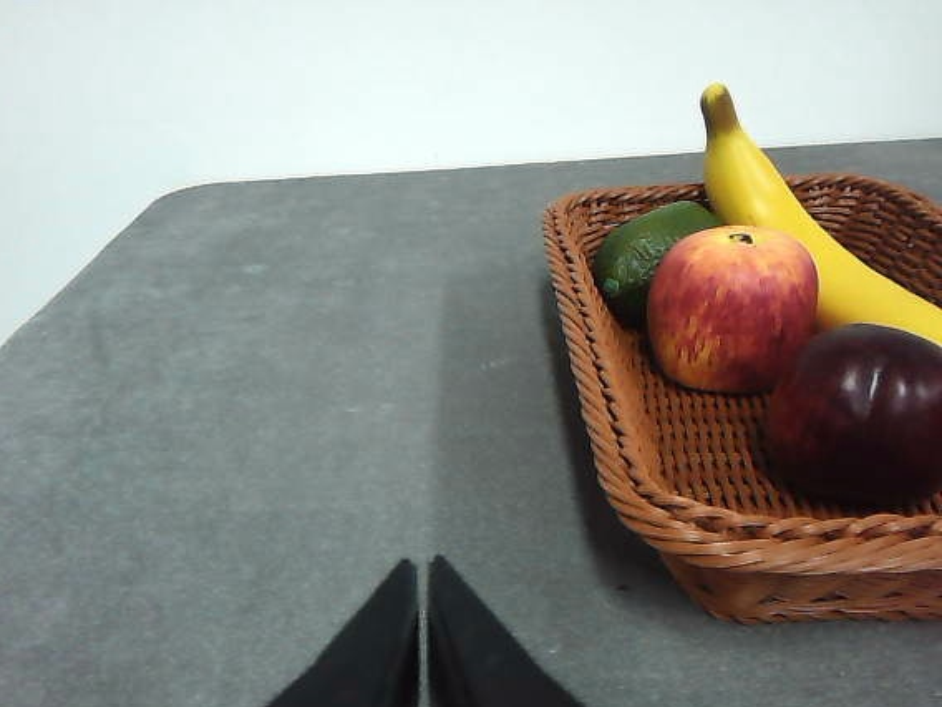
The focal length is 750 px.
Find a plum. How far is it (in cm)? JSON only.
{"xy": [859, 410], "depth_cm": 24.3}
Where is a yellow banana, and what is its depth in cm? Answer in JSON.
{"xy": [785, 218], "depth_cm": 36.7}
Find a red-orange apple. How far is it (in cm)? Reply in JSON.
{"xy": [730, 306], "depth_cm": 30.8}
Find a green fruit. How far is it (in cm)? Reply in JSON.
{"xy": [647, 253], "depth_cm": 36.8}
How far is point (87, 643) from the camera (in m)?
0.262
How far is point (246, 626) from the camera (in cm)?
26.3
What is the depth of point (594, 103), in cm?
67.1
